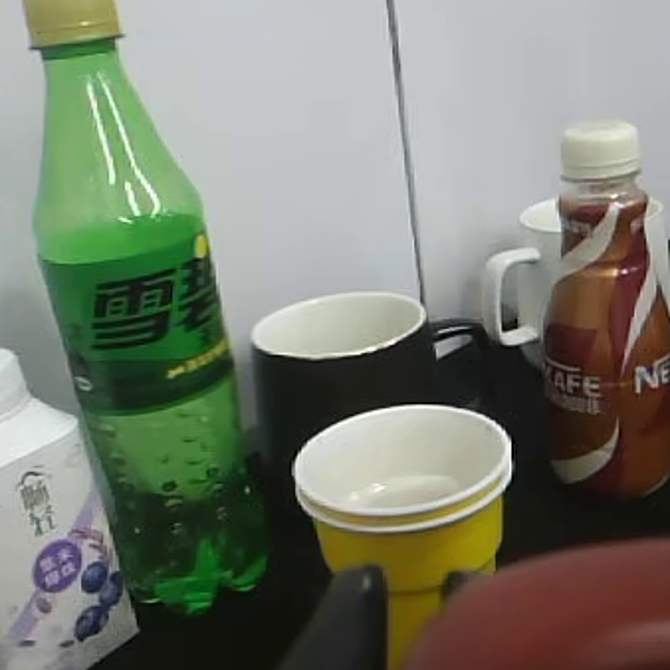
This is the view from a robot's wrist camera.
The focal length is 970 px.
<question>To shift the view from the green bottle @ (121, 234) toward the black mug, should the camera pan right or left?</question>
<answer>Right</answer>
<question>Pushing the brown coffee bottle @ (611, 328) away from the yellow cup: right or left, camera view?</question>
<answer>Right</answer>
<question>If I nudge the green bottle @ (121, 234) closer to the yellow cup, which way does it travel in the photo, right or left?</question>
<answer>Right</answer>
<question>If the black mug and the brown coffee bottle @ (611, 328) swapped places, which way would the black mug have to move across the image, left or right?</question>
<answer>Right</answer>
